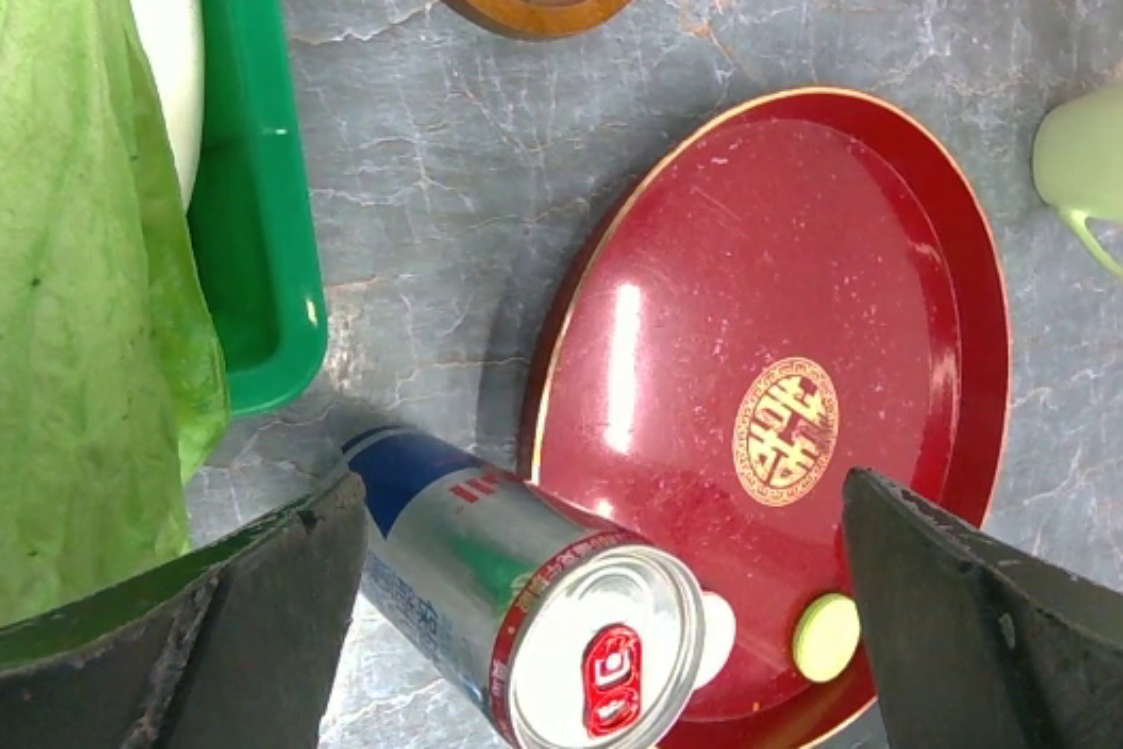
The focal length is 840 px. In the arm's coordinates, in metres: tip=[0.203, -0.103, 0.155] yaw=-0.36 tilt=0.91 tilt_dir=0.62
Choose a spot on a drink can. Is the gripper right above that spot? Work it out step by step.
Drink can: pixel (549, 613)
Where the gripper would land: (340, 387)
Error right in the image: about -0.001 m
Error up in the image: about -0.029 m
Image right, in the arm's axes = (cos(yaw), sin(yaw)) = (cos(-0.36), sin(-0.36)) = (0.936, -0.352)
Image up, in the arm's axes = (-sin(yaw), cos(yaw)) = (0.352, 0.936)
Move = error right * image right + error up * image up = -0.001 * (0.936, -0.352) + (-0.029) * (0.352, 0.936) = (-0.011, -0.027) m
Goal = tip + move = (0.203, -0.103) + (-0.011, -0.027) = (0.192, -0.130) m
Distance to move = sqrt((-0.011)^2 + (-0.027)^2) = 0.029 m
Lined up (within 0.02 m)? 0.029 >= 0.02, so no
